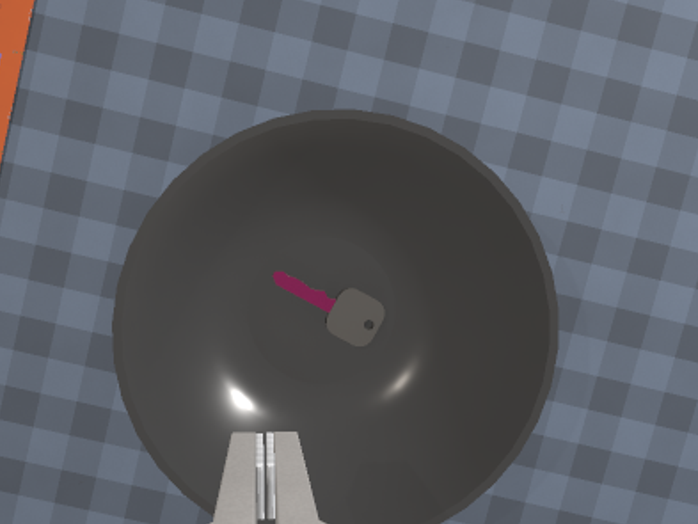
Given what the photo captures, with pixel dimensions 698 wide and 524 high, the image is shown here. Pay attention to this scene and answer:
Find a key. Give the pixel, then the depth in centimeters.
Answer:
(340, 309), 24.1 centimeters

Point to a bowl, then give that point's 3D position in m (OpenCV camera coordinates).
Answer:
(276, 349), at (-0.029, 0.034, 0.242)

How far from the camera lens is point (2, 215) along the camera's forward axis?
0.22 m

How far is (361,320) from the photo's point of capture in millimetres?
243

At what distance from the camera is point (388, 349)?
9.79 inches

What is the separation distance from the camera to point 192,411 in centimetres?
21.7

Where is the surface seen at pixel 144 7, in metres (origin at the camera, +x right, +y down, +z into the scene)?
(-0.078, -0.097, 0.224)

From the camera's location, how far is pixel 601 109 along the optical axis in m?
0.26

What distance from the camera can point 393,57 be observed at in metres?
0.24

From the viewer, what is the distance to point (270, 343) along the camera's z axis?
241mm

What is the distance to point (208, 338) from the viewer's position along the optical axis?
0.23 meters

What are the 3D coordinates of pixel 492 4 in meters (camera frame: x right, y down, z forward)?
(0.055, -0.100, 0.245)
